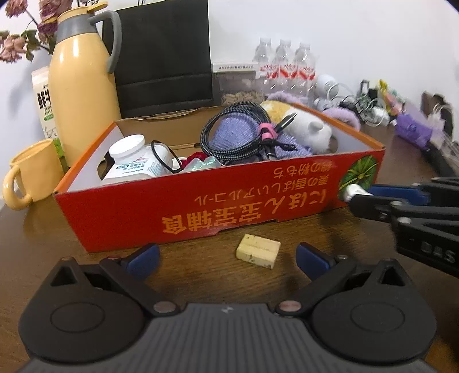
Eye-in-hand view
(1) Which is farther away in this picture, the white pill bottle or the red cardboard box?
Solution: white pill bottle
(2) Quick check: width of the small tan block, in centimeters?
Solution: 3.1
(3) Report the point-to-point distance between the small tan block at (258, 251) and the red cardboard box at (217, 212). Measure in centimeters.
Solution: 4.4
